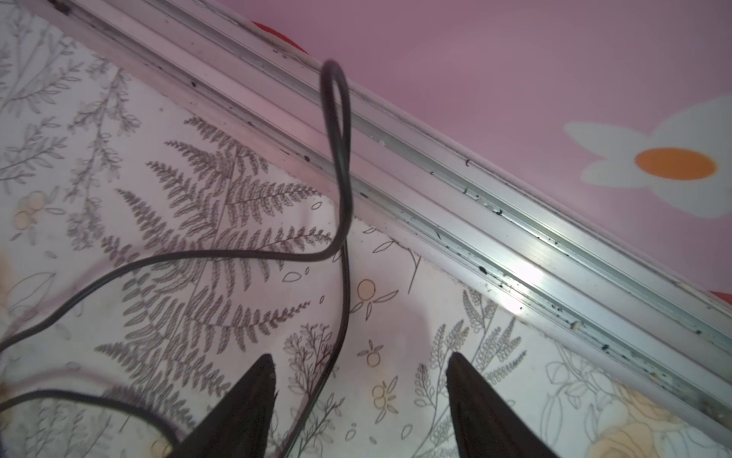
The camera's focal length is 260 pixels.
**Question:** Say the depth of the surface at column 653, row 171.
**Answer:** I'd estimate 9 cm.

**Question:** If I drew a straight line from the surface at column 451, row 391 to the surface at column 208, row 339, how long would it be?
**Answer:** About 10 cm, straight-line.

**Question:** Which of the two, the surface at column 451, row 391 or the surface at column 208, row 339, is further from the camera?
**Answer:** The surface at column 208, row 339 is farther.

